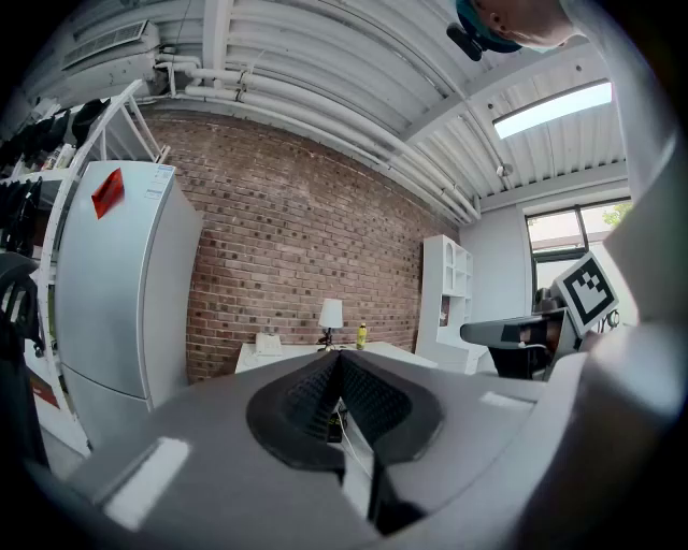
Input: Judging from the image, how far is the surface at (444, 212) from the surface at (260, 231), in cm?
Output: 257.0 cm or so.
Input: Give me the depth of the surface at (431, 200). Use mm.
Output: Close to 1952 mm.
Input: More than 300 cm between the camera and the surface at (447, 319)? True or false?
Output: false
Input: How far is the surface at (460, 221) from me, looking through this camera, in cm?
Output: The depth is 225.9 cm.
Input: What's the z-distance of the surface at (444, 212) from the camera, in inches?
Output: It's about 86.2 in away.
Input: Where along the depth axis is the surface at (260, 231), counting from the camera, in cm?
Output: It's 103.8 cm away.
